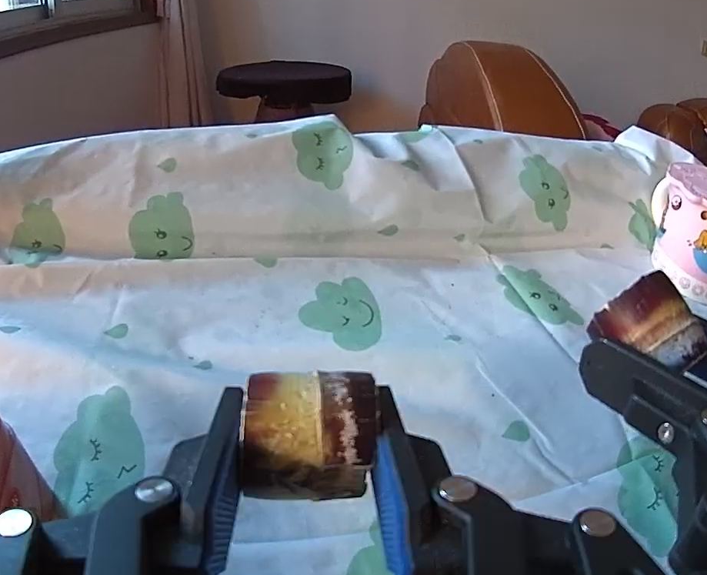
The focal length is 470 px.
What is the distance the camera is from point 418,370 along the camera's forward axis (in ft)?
0.723

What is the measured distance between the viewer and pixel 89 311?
23.3 centimetres

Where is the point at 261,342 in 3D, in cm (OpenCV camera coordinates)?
(-4.5, 2.7, 23.0)

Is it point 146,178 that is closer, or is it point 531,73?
point 146,178

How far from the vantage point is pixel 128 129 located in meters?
1.777

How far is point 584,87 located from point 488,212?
7.627 feet

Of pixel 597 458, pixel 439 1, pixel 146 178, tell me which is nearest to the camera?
pixel 597 458

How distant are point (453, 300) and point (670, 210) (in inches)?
8.08

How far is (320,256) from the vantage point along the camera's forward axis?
0.298 m

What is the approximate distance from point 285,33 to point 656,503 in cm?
243.7

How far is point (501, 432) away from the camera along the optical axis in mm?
193

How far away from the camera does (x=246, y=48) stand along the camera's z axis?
2.159 m

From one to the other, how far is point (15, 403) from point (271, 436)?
0.524 ft

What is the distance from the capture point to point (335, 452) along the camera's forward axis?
9.5 cm

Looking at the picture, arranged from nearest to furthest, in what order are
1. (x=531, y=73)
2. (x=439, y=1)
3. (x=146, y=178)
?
1. (x=146, y=178)
2. (x=531, y=73)
3. (x=439, y=1)

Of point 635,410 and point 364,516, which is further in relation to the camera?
point 364,516

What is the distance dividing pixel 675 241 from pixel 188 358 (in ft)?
1.142

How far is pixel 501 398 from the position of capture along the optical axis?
0.681 ft

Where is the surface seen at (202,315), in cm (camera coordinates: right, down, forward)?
(-8.1, 1.5, 24.5)

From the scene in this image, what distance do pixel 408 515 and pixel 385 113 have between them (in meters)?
2.437

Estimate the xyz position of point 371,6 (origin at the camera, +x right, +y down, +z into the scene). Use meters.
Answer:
(0.120, -1.373, 2.017)

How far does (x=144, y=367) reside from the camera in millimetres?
198

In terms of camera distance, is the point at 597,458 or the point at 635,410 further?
the point at 597,458
